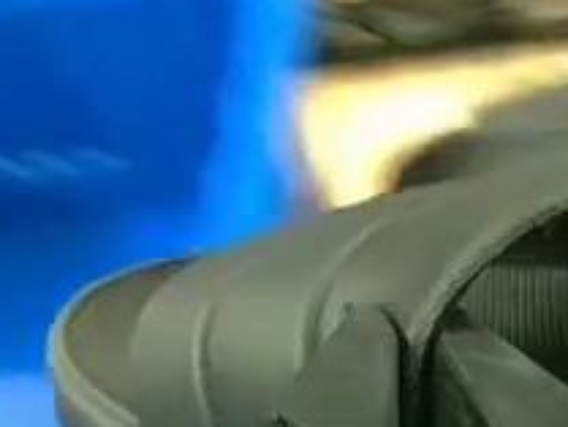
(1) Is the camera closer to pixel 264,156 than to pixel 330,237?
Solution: No
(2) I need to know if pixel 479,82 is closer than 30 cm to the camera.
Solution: No
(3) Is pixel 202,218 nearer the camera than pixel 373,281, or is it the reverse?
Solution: Pixel 373,281
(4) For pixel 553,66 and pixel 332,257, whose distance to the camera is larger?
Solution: Pixel 553,66
